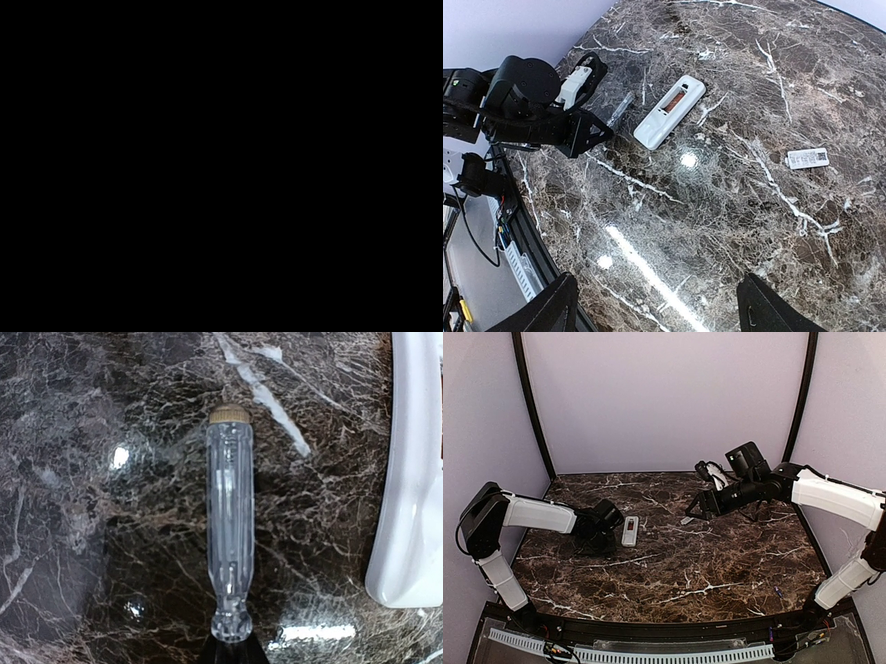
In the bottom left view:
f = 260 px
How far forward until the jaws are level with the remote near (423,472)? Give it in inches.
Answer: About 0.5 inches, forward only.
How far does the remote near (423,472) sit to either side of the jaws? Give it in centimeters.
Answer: About 6.9 centimeters right.
